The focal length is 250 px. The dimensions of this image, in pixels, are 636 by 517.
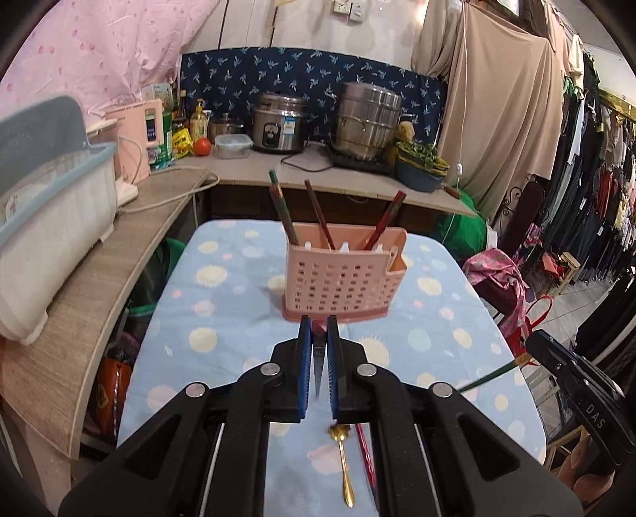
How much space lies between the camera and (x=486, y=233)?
1.104 meters

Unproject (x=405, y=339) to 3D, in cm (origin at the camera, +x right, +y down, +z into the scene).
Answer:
(14.6, 13.7, 38.0)

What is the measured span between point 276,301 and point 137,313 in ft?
1.331

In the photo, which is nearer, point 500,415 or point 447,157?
point 500,415

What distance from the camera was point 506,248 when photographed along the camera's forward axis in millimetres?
1212

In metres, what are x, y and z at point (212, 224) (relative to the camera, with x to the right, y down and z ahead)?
(-0.265, -0.083, 0.569)

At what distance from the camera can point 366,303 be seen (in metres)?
0.382

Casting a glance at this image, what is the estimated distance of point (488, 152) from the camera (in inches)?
43.20

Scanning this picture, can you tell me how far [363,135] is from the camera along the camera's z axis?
86.7cm

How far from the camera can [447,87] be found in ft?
3.215

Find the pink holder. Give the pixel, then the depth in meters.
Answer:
(342, 278), 0.336 meters

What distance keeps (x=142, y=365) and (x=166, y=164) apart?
2.420 ft

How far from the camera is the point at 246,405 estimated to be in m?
0.056

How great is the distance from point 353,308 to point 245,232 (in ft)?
1.061

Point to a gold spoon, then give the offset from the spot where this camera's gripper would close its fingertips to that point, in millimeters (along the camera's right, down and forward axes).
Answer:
(345, 465), offset (32, 216, 83)

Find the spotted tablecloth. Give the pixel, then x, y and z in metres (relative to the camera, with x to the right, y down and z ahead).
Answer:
(223,302), at (-0.162, 0.076, 0.387)

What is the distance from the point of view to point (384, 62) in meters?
1.020

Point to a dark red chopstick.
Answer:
(318, 364)

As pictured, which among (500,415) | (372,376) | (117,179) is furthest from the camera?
(117,179)

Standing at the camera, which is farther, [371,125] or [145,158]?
[371,125]

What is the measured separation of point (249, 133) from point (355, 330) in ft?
3.546
